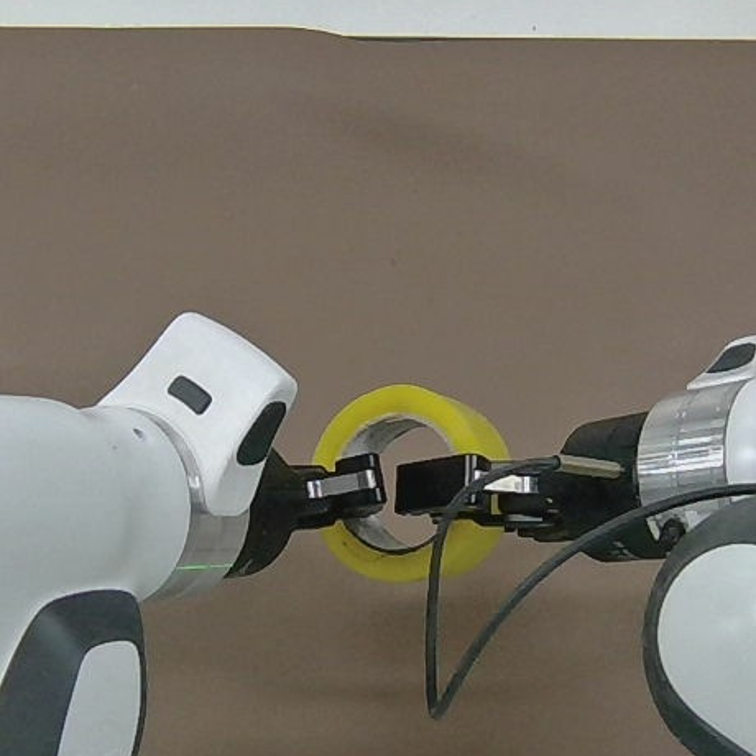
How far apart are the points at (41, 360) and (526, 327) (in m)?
0.39
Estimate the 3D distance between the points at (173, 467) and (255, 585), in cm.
40.3
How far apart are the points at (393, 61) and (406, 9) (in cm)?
4.9
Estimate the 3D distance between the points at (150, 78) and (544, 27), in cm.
33.0
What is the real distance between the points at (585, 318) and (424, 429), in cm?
29.6
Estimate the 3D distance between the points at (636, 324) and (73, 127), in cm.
48.5
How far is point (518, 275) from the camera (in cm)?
90.2
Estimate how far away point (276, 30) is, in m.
0.93
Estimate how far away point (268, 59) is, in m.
0.92
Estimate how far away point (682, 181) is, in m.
0.92
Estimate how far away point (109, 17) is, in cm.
92.9
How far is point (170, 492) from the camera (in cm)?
46.8
